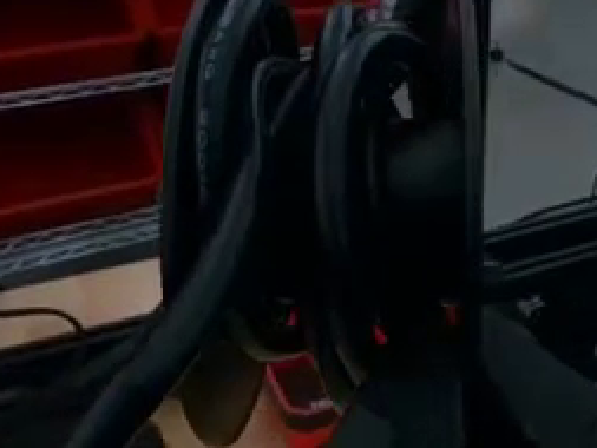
[request] Camera-to-spot at pixel x=24, y=180 range? I need it in metres. No need to be exact. Answer in a sentence.
[reply] Seen from the camera, the spot at pixel x=24, y=180 lies at a depth of 1.8 meters.
[request] the spot at pixel x=508, y=404 vs the spot at pixel x=126, y=163, which is further away
Answer in a sentence.
[reply] Between the spot at pixel x=508, y=404 and the spot at pixel x=126, y=163, the more distant from the lens is the spot at pixel x=126, y=163.
[request] What distance separates the spot at pixel x=574, y=74 from the spot at pixel x=508, y=404? I need it in metres. No need to be exact. Answer in a sentence.
[reply] The spot at pixel x=574, y=74 and the spot at pixel x=508, y=404 sit about 3.6 meters from each other.
[request] How far back from the lens is the spot at pixel x=60, y=123? I need it in metres. No need to be exact. Answer in a sentence.
[reply] The camera sees the spot at pixel x=60, y=123 at a depth of 1.8 meters.
